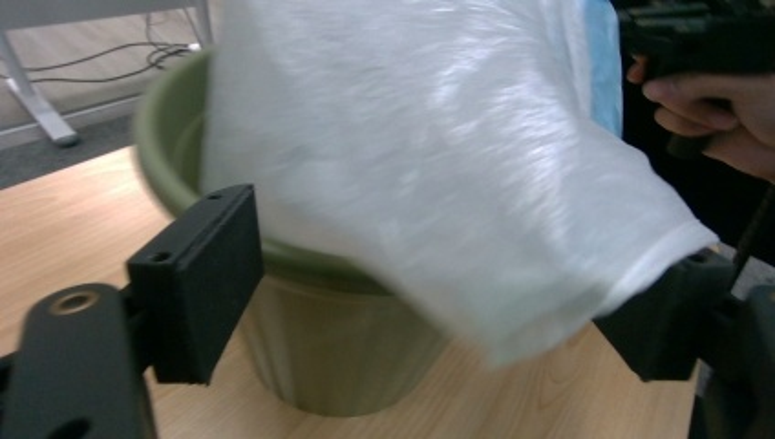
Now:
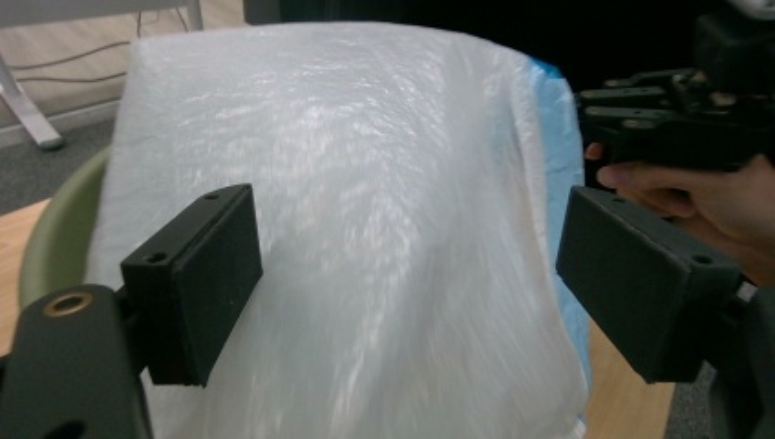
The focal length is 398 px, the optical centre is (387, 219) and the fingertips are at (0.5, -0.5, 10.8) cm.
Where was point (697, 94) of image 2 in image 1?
[743, 2]
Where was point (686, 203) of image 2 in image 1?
[727, 115]
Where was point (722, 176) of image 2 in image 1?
[766, 78]
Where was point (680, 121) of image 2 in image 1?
[730, 23]
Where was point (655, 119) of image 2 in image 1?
[704, 24]
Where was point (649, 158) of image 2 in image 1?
[696, 66]
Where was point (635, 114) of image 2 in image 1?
[683, 22]
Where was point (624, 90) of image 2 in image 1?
[669, 5]
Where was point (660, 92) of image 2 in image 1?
[705, 7]
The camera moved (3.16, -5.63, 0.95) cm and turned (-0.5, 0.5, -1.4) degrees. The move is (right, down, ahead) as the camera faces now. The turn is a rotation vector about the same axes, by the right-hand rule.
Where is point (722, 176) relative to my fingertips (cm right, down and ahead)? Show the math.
Same point in image 1: (766, 78)
Lens distortion: small
Corrected for the turn = (766, 78) rotated by (0.5, -0.5, 1.4) degrees = (764, 84)
Shift in y = 84 − 176 = -92 px
Pixels from centre = 84 − 219 = -135 px
Depth = (focal length × move down − pixels from centre × move ahead) ÷ shift = (398 × (-5.63) − (-135) × 0.95) ÷ (-92) = (-2240.74 − (-128.25)) ÷ (-92) = -2112.49 ÷ (-92) = 23.0 cm
Right of the camera ≈ 19.6 cm
Down from the camera ≈ -2.5 cm
Offset = (right, down, depth) − fingertips = (19.6, -2.5, 23.0) − (0.5, -0.5, 10.8) = (19.1, -2.0, 12.2) cm
Would the fingertips close on that exact spot? no
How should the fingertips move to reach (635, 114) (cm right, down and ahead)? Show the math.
Same point in image 1: (683, 22)
Lens distortion: small
Corrected for the turn = (683, 22) rotated by (0.5, -0.5, 1.4) degrees = (684, 26)
Shift in y = 26 − 114 = -88 px
Pixels from centre = 26 − 219 = -193 px
Depth = (focal length × move down − pixels from centre × move ahead) ÷ shift = (398 × (-5.63) − (-193) × 0.95) ÷ (-88) = (-2240.74 − (-183.35)) ÷ (-88) = -2057.39 ÷ (-88) = 23.4 cm
Right of the camera ≈ 14.7 cm
Down from the camera ≈ -6.3 cm
Offset = (right, down, depth) − fingertips = (14.7, -6.3, 23.4) − (0.5, -0.5, 10.8) = (14.2, -5.8, 12.6) cm
Would the fingertips close on that exact spot? no
